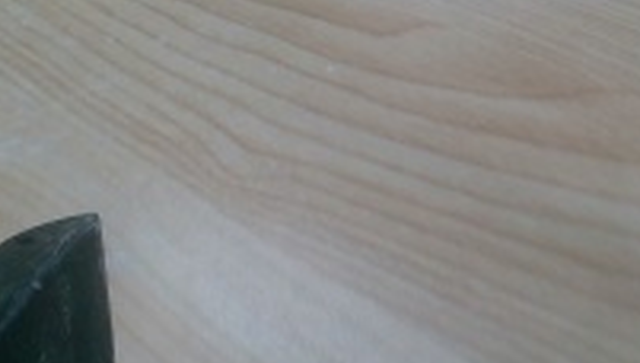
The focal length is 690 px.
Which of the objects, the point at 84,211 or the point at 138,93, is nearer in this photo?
the point at 84,211

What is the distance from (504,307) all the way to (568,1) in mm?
105

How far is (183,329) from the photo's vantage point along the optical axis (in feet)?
0.471

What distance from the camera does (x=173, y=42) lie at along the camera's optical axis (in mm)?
211

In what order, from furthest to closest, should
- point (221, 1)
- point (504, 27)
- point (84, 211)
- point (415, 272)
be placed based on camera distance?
1. point (221, 1)
2. point (504, 27)
3. point (84, 211)
4. point (415, 272)

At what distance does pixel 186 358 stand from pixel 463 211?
0.221 feet

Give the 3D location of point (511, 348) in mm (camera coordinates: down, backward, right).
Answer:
(32, -130, 37)

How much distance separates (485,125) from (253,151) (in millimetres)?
58

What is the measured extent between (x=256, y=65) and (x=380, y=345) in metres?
0.095

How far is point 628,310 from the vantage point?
0.433 ft

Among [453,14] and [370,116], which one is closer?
[370,116]

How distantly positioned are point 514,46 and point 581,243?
6.7 centimetres

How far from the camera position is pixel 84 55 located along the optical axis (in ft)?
0.695

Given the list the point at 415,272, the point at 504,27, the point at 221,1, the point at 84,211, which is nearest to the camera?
the point at 415,272

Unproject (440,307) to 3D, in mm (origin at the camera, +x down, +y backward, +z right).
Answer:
(25, -138, 24)

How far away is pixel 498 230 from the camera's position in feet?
0.489

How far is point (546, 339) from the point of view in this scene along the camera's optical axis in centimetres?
13.0

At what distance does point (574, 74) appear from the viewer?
17.8cm

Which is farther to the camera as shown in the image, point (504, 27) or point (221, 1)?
point (221, 1)

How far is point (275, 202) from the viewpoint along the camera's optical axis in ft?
0.536

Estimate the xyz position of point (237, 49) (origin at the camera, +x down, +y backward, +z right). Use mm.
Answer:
(-38, -204, -24)

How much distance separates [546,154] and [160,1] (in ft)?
0.436

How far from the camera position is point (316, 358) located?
0.135 m
